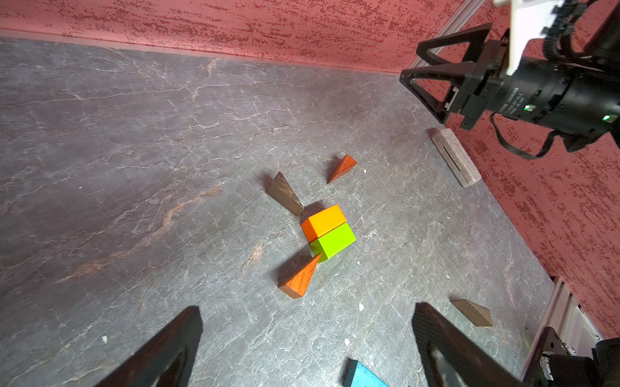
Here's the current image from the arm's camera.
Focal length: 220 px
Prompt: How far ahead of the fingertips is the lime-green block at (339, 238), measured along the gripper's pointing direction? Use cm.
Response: 19.2 centimeters

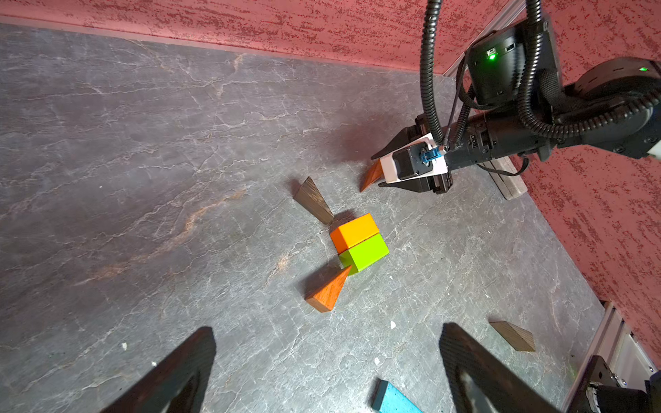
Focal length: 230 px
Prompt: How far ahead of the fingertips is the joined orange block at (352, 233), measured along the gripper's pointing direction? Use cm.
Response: 20.0 centimeters

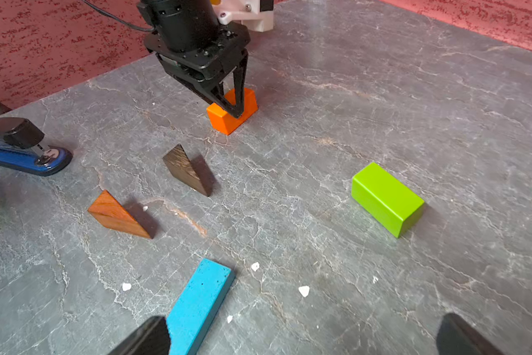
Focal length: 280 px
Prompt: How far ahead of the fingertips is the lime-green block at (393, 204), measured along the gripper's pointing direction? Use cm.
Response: 14.5 centimeters

